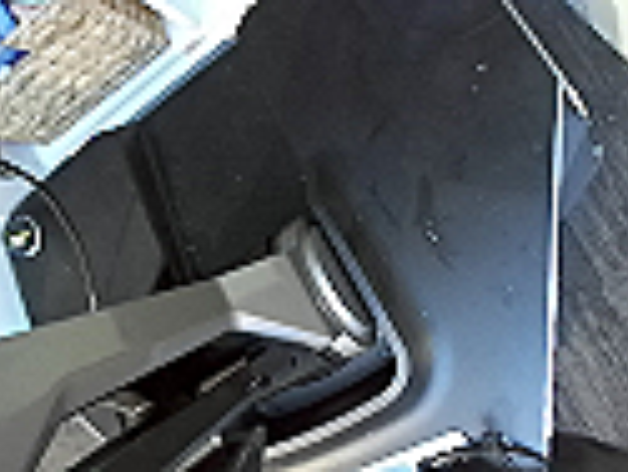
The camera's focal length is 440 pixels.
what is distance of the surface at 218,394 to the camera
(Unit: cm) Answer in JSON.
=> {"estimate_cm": 23.7}
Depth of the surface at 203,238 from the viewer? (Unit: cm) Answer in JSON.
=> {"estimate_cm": 51.5}
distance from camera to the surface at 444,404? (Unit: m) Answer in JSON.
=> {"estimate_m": 0.379}
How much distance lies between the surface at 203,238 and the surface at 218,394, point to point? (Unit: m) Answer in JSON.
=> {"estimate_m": 0.301}
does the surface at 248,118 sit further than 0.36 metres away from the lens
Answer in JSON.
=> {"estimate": true}
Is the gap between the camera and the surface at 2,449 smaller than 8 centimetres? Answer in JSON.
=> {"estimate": false}
